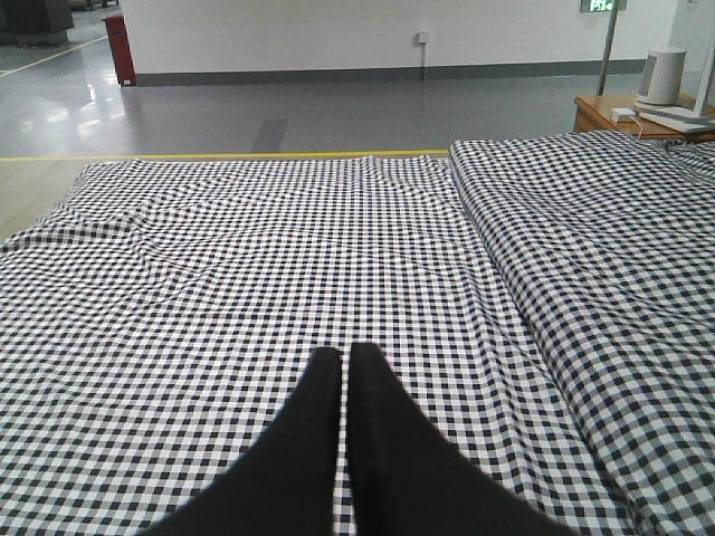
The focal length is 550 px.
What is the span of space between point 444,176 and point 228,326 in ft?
2.436

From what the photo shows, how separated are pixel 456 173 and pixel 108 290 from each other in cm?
81.7

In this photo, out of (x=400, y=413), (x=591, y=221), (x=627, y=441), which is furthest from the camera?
(x=591, y=221)

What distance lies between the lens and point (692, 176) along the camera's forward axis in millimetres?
1123

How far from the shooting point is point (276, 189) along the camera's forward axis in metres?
1.363

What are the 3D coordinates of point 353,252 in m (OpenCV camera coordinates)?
(0.020, 0.014, 1.067)

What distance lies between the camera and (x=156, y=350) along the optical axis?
827mm

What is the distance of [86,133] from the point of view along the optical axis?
3.599m

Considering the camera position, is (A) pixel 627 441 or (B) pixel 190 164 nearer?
(A) pixel 627 441

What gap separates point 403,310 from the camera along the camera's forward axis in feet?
2.941

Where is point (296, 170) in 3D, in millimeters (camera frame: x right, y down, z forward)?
(-124, -201, 1474)

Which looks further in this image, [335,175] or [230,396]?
[335,175]

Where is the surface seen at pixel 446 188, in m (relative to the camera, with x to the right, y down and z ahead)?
(0.246, -0.138, 1.328)

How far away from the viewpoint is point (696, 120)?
1.683 meters

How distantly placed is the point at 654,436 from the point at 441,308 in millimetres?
378

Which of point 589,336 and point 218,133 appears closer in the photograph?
point 589,336

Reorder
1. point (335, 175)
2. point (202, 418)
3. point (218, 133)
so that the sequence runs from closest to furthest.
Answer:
point (202, 418)
point (335, 175)
point (218, 133)

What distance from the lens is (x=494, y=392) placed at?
2.366 ft

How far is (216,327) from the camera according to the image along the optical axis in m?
0.871

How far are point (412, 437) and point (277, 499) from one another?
24mm

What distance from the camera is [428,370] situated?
0.773 m

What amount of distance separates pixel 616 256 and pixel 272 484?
0.921 metres

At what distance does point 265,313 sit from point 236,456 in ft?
0.933
